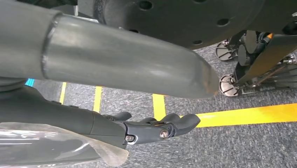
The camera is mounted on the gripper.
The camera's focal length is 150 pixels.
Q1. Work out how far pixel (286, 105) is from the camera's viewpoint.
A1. About 0.32 m.

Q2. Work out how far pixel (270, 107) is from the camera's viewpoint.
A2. About 0.33 m.

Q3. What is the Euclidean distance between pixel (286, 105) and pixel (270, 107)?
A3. About 0.03 m.

